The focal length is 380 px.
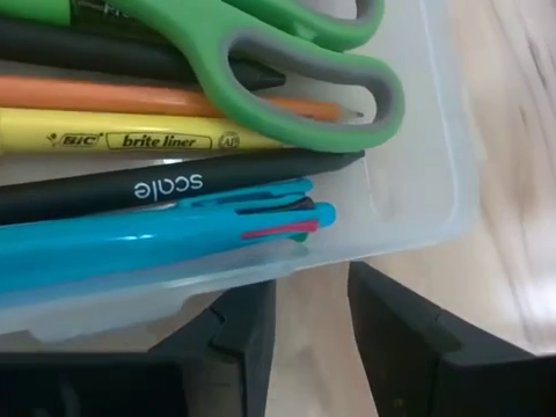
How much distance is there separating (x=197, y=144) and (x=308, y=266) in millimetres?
55

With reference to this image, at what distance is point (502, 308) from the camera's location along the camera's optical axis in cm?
18.0

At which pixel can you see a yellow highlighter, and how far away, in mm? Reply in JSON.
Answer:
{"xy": [116, 143], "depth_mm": 93}

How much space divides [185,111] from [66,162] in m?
0.033

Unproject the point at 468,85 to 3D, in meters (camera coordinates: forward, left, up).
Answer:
(0.193, -0.098, 0.063)

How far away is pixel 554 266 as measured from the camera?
0.209 metres

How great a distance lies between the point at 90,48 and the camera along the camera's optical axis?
93mm

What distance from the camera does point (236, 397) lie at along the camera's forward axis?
0.180 feet

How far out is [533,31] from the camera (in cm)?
23.4

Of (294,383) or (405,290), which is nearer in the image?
(405,290)

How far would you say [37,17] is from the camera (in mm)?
90

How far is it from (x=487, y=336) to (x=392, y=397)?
0.96 inches

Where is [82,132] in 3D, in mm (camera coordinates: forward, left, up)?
(89, 46, 18)

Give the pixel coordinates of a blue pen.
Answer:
(81, 246)

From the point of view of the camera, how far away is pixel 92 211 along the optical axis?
9.0 cm

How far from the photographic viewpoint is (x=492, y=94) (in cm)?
20.2

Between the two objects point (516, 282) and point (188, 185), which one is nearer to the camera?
point (188, 185)

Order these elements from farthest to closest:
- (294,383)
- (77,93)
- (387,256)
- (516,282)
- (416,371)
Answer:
(516,282), (387,256), (294,383), (77,93), (416,371)

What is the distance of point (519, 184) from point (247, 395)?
0.656 ft

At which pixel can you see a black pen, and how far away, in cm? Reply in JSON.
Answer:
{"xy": [139, 191], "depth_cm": 9.4}
